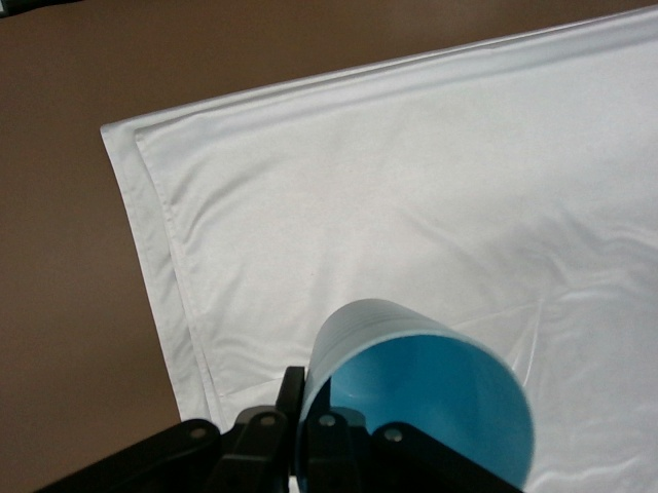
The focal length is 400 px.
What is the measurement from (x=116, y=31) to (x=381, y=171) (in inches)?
14.59

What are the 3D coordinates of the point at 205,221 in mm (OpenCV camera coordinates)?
(-161, -38, 503)

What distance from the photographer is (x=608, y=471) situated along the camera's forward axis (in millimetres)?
553

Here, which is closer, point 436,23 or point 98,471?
point 98,471

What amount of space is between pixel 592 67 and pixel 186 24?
1.709 ft

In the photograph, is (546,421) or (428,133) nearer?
(428,133)

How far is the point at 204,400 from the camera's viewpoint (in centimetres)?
51.8

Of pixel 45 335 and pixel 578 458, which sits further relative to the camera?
pixel 578 458

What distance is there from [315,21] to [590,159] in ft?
1.31

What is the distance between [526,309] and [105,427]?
578mm

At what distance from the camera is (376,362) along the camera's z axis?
0.683 ft

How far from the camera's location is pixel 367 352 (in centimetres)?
20.8

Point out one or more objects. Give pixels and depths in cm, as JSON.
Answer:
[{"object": "cloth", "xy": [411, 185], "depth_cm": 51.3}, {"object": "blue cup", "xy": [422, 402], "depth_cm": 19.6}]

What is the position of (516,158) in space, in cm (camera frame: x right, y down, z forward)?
(24.0, -12.1, 51.7)

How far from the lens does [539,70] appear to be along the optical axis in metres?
0.51

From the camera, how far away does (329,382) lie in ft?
0.49

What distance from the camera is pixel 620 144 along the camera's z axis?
1.711 feet

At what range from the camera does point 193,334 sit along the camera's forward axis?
511 mm
